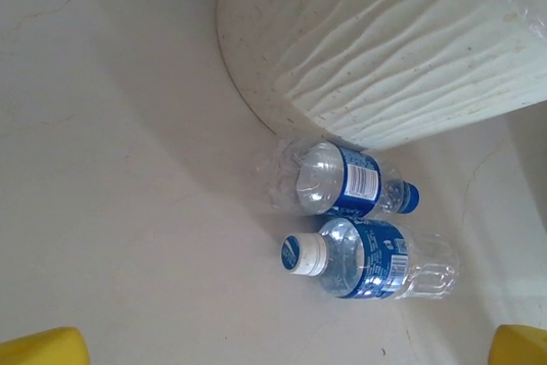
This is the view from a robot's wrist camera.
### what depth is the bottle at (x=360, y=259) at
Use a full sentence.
In camera coordinates, the bottle at (x=360, y=259) has a depth of 28.7 cm.

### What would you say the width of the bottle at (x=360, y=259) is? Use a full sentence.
Side to side, the width of the bottle at (x=360, y=259) is about 5.7 cm.

